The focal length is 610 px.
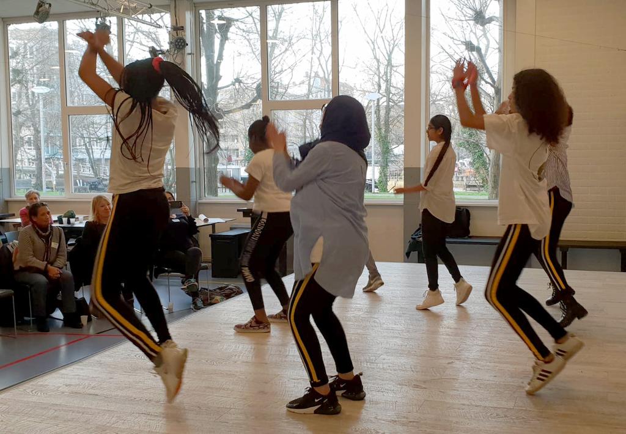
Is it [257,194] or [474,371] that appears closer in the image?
[474,371]

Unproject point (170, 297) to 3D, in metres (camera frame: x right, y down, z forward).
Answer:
(-1.65, 0.93, 7.11)

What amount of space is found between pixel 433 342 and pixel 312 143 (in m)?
1.55

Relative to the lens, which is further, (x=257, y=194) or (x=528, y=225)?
(x=257, y=194)

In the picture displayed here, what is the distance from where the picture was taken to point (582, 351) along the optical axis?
3.34 m

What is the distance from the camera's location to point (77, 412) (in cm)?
255

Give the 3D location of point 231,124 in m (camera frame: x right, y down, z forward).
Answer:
(-1.26, -1.43, 9.45)

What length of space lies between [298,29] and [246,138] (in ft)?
5.92

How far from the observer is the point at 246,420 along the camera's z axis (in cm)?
243

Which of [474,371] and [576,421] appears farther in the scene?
[474,371]

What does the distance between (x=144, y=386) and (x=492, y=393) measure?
158 centimetres

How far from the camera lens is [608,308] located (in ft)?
14.0

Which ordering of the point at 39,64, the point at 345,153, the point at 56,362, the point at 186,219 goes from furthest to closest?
the point at 39,64, the point at 186,219, the point at 56,362, the point at 345,153

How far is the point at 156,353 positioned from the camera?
8.14 ft

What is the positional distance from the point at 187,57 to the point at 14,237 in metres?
3.72

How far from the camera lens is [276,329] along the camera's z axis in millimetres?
3807

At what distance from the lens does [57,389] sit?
281 cm

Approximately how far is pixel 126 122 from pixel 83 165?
842 centimetres

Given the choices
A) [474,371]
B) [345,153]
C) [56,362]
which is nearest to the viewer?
[345,153]

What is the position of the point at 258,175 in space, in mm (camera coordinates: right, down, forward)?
(-312, -238, 3525)

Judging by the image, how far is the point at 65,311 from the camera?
223 inches

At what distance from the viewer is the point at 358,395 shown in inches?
103

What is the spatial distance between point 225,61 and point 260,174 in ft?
20.7
